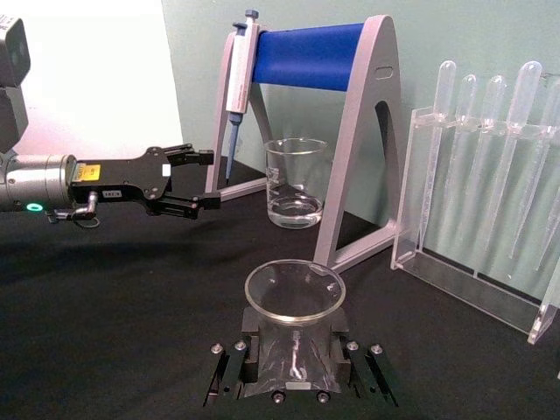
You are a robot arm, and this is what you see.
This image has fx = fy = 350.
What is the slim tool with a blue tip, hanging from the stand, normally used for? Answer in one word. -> Pipetting
Point (326, 400) is less than 30 cm from camera, true? -> Yes.
Which is farther from the spot the photo was taken from, point (381, 66) or point (295, 297)? -> Point (381, 66) is the more distant one.
From this vantage point, how far off is point (303, 244)? -> 46.7 cm or so.
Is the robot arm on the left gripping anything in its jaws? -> No, its jaws are empty.
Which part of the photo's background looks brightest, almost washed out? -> The upper left
Guess how far the point near (295, 328) is from the lens. -> The camera is 14.1 cm from the point near (295, 328).
